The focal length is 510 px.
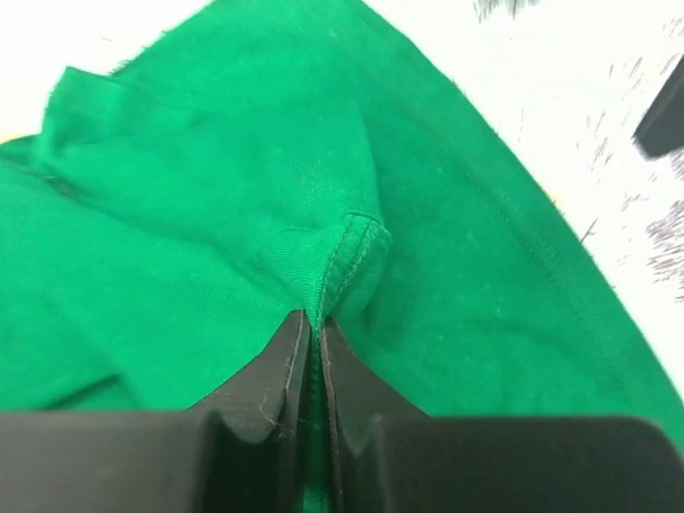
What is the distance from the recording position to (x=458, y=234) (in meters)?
0.240

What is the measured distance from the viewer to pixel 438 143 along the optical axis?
25.2 centimetres

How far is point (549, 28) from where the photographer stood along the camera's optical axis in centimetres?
26.1

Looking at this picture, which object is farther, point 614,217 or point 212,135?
point 212,135

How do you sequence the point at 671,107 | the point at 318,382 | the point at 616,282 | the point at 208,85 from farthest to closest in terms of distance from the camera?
the point at 208,85
the point at 616,282
the point at 671,107
the point at 318,382

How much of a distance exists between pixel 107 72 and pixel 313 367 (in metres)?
0.259

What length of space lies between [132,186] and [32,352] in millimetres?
95

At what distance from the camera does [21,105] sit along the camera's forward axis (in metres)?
0.294

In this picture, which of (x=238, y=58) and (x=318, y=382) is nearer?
(x=318, y=382)

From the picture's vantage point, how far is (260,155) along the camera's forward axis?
25.6cm

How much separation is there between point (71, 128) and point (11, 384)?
0.449 feet

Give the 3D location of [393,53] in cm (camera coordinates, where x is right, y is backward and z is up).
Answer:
(2.6, -26.7, 10.5)

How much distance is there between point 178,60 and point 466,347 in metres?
0.216

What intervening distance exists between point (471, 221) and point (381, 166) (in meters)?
0.051

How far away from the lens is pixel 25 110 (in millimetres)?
292

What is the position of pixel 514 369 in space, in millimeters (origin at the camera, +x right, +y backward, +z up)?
(74, -223, -49)

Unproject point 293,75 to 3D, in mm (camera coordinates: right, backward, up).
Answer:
(-26, -271, 96)

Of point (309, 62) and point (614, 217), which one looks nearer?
point (614, 217)

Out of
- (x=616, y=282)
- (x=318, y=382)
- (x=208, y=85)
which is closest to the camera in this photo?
(x=318, y=382)

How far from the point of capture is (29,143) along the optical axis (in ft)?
0.912

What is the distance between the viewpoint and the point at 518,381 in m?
0.221

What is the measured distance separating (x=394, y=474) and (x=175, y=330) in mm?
217

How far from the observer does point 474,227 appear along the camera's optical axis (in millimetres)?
240
